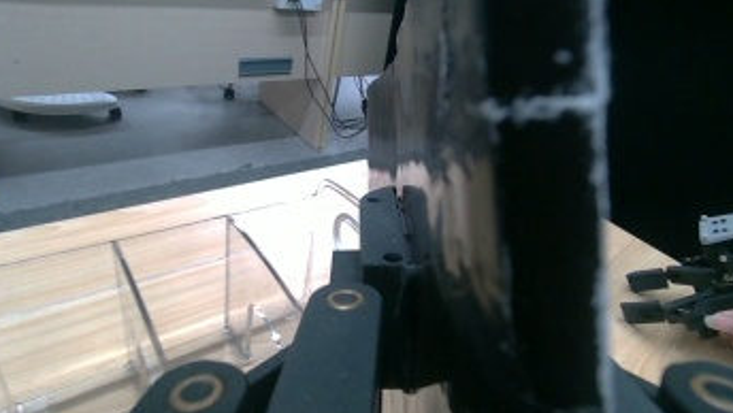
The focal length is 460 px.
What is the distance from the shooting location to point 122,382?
0.35m

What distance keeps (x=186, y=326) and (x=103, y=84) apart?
130.2 cm

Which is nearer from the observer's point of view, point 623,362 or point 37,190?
point 623,362

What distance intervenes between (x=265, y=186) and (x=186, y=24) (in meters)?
1.10

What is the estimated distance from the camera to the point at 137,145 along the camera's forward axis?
1804 millimetres

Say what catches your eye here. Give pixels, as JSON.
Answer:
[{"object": "magazine", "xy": [503, 209]}]

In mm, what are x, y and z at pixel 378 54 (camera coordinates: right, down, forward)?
(51, -670, 2022)

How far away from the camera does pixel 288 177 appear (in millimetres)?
650

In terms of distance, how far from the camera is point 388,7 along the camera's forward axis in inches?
75.56

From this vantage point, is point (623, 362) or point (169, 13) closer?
point (623, 362)

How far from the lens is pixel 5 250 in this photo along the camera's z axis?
1.439 ft

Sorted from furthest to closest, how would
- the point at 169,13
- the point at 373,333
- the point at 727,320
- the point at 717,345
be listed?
the point at 169,13 > the point at 717,345 > the point at 727,320 > the point at 373,333

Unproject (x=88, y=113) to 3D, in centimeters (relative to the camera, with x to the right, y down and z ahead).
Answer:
(-115.6, -38.6, 189.1)

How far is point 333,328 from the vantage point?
68 millimetres

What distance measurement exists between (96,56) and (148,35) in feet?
0.53

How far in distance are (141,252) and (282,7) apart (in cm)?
148.0

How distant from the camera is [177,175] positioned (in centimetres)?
168.7

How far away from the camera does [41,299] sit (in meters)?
0.29
